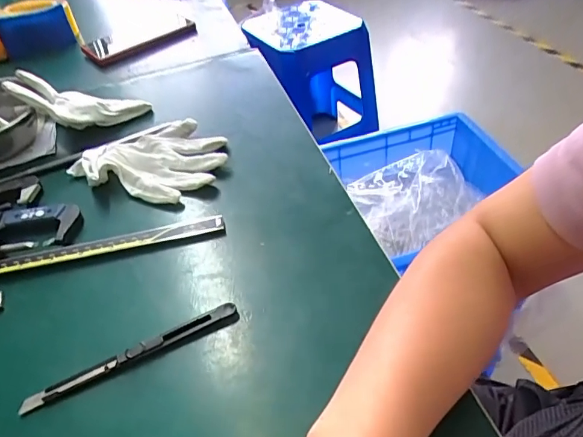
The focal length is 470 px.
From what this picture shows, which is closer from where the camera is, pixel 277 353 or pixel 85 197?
pixel 277 353

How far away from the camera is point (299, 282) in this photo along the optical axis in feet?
1.17

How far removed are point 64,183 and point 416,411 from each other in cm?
39.5

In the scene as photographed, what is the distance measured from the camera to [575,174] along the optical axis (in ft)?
0.82

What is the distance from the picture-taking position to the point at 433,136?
853 millimetres

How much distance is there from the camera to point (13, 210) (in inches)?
16.74

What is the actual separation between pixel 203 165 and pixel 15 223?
0.17 meters

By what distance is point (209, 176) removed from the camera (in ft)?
1.42

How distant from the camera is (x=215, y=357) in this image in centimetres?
32.1

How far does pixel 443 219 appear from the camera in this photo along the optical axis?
75.3cm

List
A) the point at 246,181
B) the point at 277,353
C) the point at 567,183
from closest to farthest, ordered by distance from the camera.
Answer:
the point at 567,183
the point at 277,353
the point at 246,181

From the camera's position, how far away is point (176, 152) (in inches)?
18.16

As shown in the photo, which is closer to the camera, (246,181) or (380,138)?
(246,181)

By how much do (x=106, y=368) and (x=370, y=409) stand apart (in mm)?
189

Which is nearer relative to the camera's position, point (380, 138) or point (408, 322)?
point (408, 322)

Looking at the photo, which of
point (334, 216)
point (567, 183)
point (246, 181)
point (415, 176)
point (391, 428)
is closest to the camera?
point (391, 428)

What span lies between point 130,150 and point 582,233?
392 millimetres

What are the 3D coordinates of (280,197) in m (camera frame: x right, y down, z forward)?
(-0.010, -0.020, 0.431)

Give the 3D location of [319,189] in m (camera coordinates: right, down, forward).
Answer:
(0.025, -0.026, 0.426)

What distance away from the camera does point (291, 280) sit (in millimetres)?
360

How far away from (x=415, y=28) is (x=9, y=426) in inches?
85.86

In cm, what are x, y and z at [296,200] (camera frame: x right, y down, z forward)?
(0.4, -1.6, 42.5)

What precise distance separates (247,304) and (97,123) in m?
0.29
